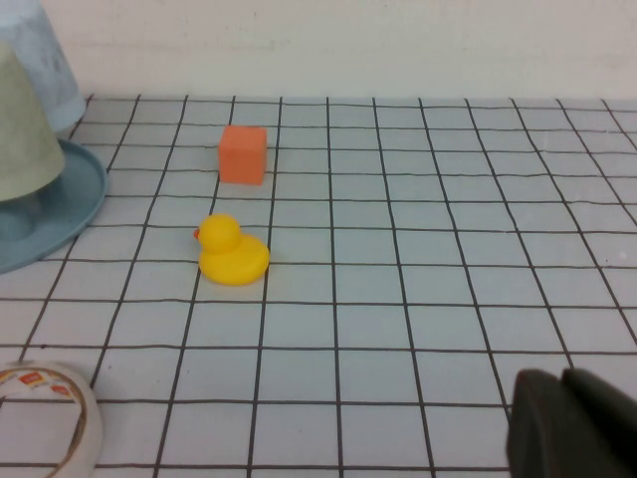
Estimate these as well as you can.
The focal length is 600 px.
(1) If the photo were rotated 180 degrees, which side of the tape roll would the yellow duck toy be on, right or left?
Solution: left
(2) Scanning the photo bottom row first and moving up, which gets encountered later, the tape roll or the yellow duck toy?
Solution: the yellow duck toy
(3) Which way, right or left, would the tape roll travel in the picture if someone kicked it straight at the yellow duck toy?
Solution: right
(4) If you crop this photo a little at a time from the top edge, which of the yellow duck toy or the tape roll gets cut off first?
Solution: the yellow duck toy
